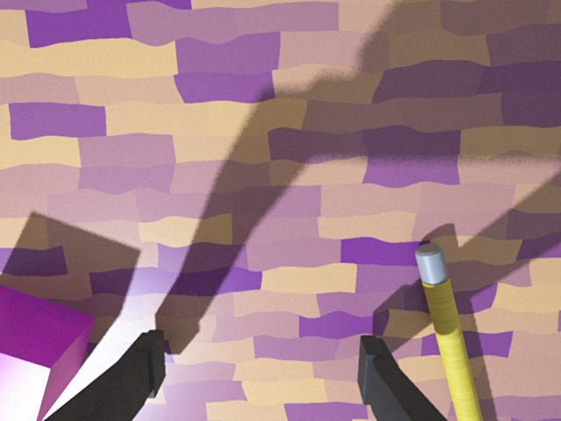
distance camera to the point at column 247, row 245:
7 inches
the pen at column 448, row 331 camera distance:
7 inches
camera-to-block at column 38, row 353 distance:
6 inches
the point at column 416, row 284 distance from lens:
7 inches
the block at column 38, row 353 / the point at column 209, row 276 distance:
3 inches
